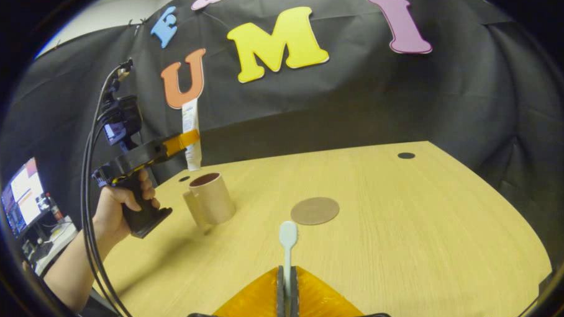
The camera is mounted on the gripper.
Input: what is distance of the wooden desktop seen at (419,232) to the camera
Options: 7.5cm | 20.6cm | 12.5cm
Output: 20.6cm
Input: What's the camera depth reading for the cup seen at (211,198)?
Options: 33.9cm | 5.3cm | 9.8cm | 18.3cm
Output: 33.9cm
Input: Between the wooden desktop seen at (419,232) and the cup seen at (211,198), what's the distance?
Options: 309.0cm | 34.6cm | 71.7cm | 148.9cm
Output: 34.6cm
Input: Let me know the depth of the round brown coaster seen at (315,210).
Options: 33.0cm | 55.5cm
Output: 33.0cm
Input: 6cm — is the toothbrush seen at (287,244) closer than that to the camera?
Options: Yes | No
Output: No
